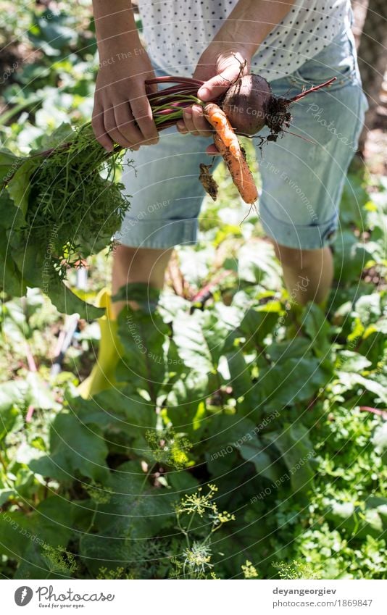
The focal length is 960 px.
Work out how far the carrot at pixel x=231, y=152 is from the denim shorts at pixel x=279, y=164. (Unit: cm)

My estimate is 44.4 cm.

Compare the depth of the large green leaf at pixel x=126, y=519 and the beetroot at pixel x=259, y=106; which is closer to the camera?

the beetroot

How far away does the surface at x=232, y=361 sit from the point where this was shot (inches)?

71.8 in or so.

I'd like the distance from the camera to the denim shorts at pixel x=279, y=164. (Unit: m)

The depth is 1.734 m.

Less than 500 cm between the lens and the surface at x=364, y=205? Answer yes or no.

Yes.

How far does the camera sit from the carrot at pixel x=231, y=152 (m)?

Looks like 1.305 m.

